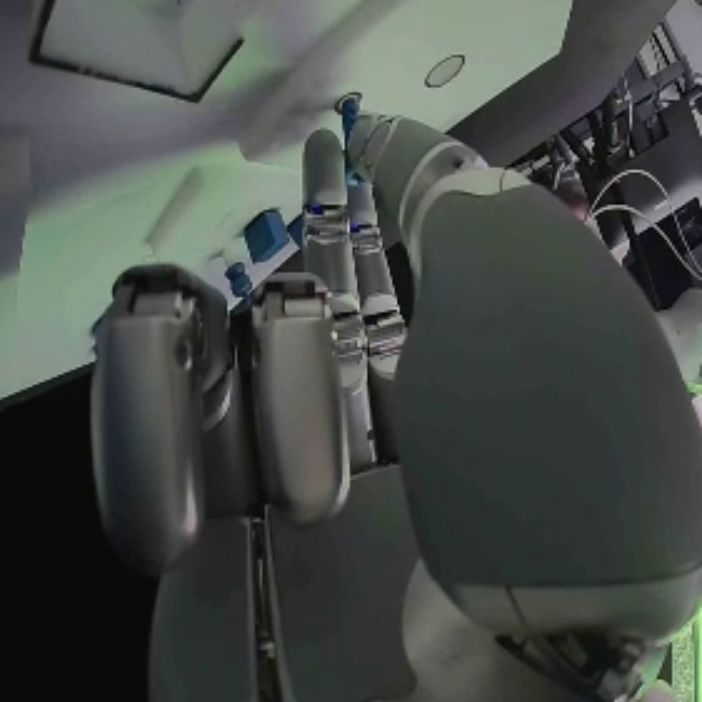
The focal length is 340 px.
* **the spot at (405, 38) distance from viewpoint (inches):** 3.8
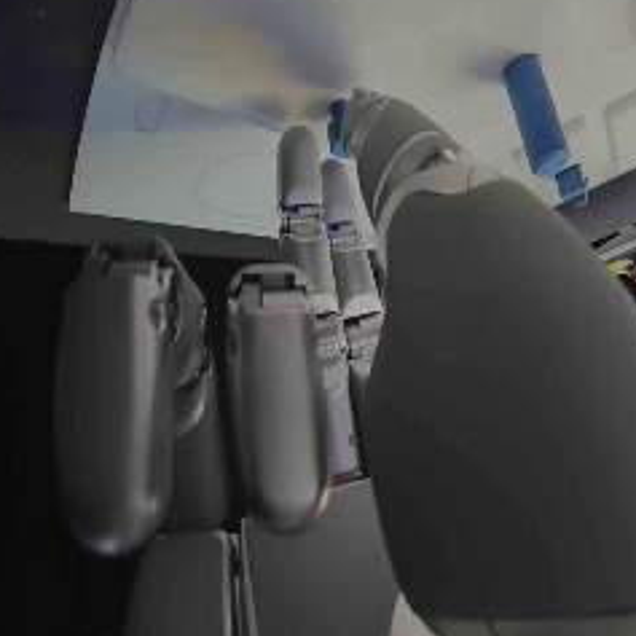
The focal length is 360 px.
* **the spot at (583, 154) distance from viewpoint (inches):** 7.8
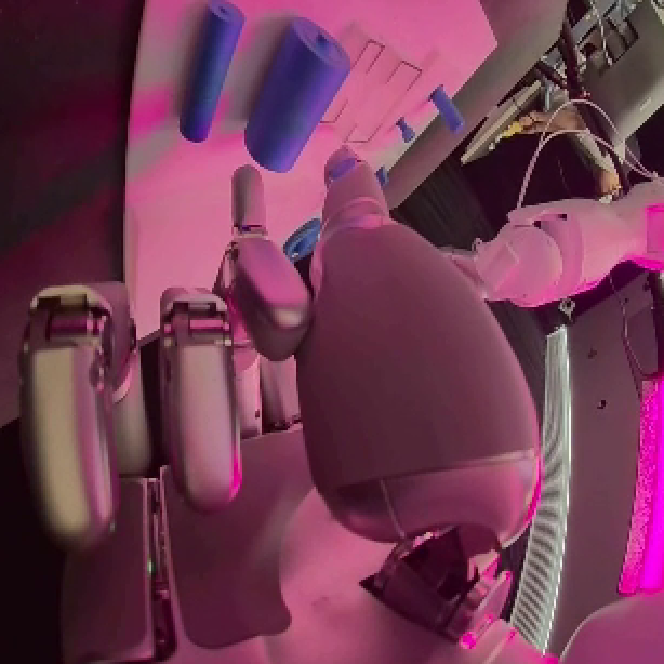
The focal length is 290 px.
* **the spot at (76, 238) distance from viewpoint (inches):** 4.5
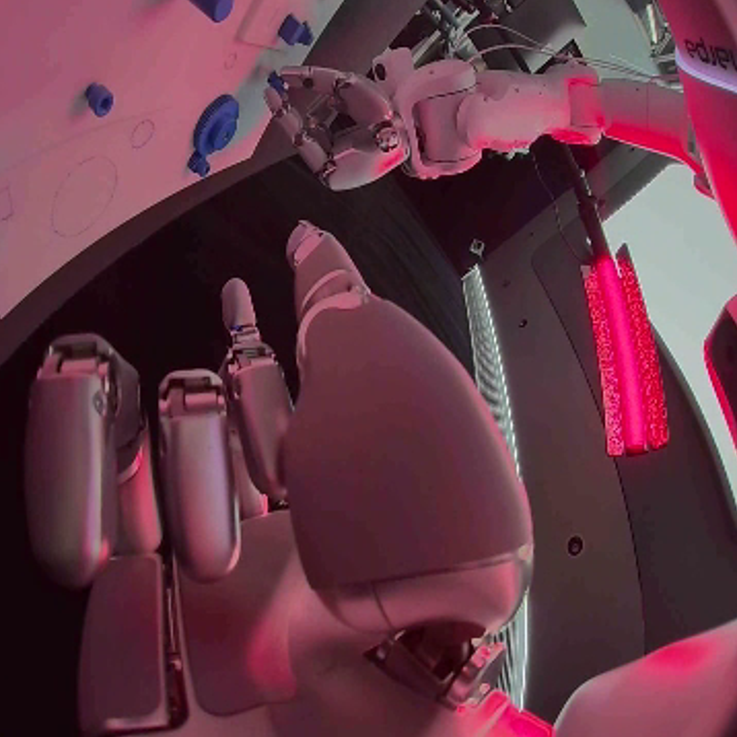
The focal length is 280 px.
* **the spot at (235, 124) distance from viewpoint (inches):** 9.1
